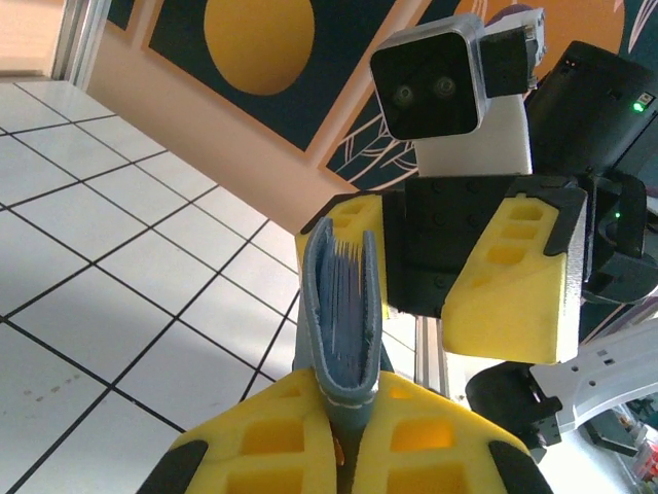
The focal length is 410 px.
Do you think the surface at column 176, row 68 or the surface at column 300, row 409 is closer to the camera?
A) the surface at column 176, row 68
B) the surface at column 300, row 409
B
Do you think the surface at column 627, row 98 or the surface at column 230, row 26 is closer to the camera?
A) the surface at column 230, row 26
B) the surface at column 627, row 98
B
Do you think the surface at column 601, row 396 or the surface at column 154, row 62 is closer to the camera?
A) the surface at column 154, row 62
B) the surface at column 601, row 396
B
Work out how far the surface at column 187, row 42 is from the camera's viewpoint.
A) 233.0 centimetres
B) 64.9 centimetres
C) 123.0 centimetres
B
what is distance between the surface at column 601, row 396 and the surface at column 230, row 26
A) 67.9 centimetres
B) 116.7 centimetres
A
